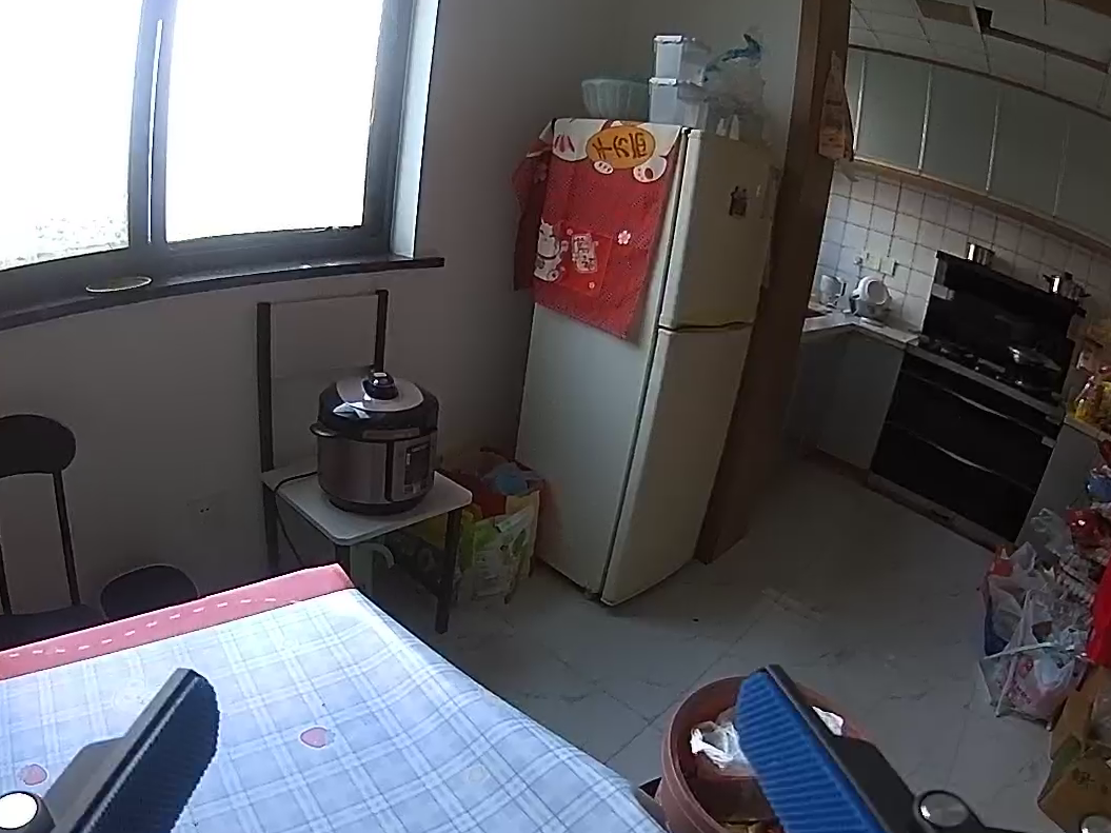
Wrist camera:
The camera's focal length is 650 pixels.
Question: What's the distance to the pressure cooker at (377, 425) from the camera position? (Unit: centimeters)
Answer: 132 cm

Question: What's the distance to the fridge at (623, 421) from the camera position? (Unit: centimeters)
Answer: 168 cm

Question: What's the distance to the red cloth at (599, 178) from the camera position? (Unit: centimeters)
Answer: 152 cm

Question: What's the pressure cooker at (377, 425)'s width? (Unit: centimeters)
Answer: 26 cm

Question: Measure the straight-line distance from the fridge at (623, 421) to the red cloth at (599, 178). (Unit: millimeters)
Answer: 650 mm

